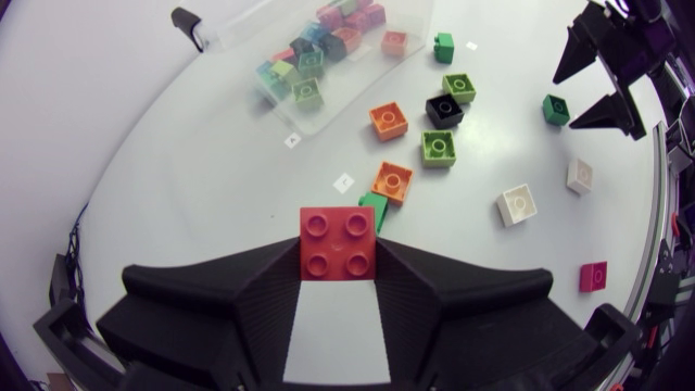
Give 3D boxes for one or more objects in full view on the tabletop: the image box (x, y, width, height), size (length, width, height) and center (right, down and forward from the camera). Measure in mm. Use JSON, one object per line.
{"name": "white toy brick", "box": [496, 184, 42, 43], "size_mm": [38, 32, 23], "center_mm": [164, 14, 201]}

